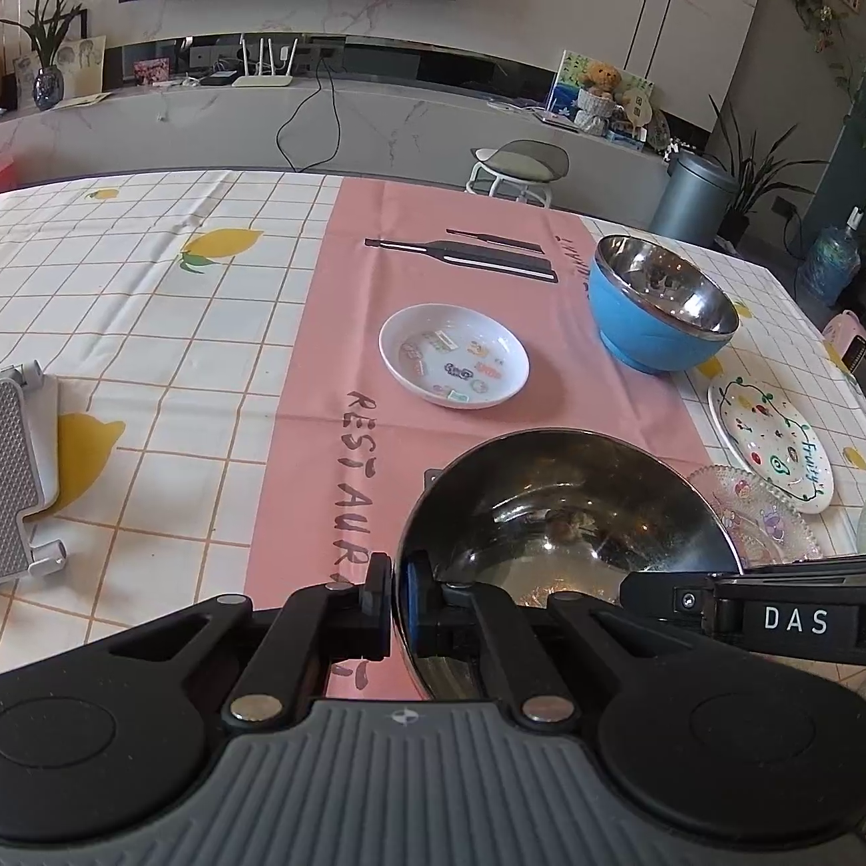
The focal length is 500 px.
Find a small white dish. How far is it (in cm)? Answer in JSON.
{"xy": [447, 353], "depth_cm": 32.6}
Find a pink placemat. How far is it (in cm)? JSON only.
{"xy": [355, 443], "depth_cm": 26.9}
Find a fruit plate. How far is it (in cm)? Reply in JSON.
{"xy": [769, 437], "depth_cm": 33.0}
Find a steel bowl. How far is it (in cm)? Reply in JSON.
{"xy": [533, 512], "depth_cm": 18.5}
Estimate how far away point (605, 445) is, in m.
0.18
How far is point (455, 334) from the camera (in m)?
0.34
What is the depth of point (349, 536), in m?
0.23
